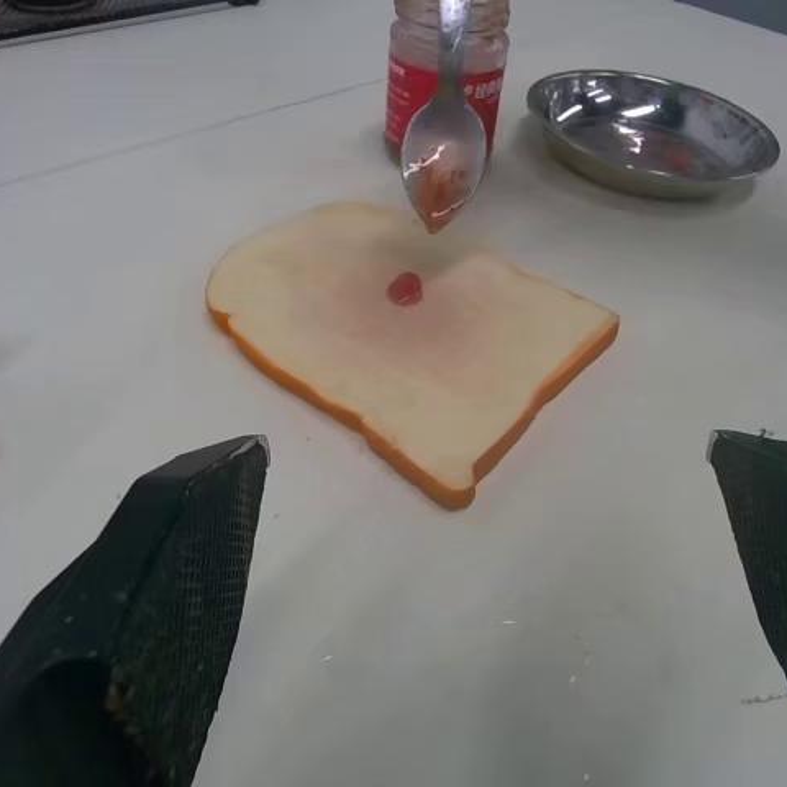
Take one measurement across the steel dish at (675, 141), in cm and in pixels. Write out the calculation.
Actual span ≈ 13.1 cm
Endpoints: (531, 114), (776, 161)
Apparent span = sqrt((776 - 531)^2 + (161 - 114)^2) = 249 px
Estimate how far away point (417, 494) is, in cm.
19.3
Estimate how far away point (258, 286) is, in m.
0.238
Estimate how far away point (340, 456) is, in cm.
19.9
